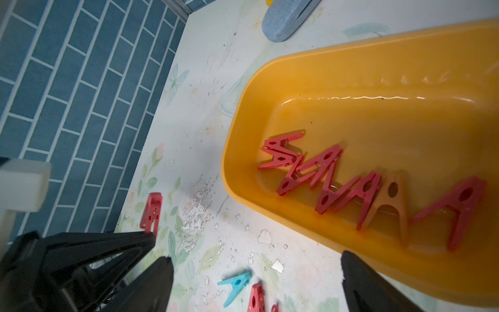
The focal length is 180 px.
**Question:** From the wrist camera, does the orange pin located at 391,199 show up left or right of the gripper? Reply in plain English.
**Answer:** Right!

**Question:** Compute the lateral displacement of the pins located at 327,182 from the center of the fingertips. A rough figure will do. Reply in plain English.
**Answer:** Best guess: 8 centimeters to the right.

**Question:** find the forward offset of the orange pin located at 391,199 from the fingertips along the gripper's axis
A rough figure will do. Reply in plain English.
**Answer:** 7 centimeters.

**Question:** What depth would a depth sensor at the camera report for the pins located at 327,182? A rough figure will do. Reply in plain English.
**Answer:** 20 centimeters from the camera.

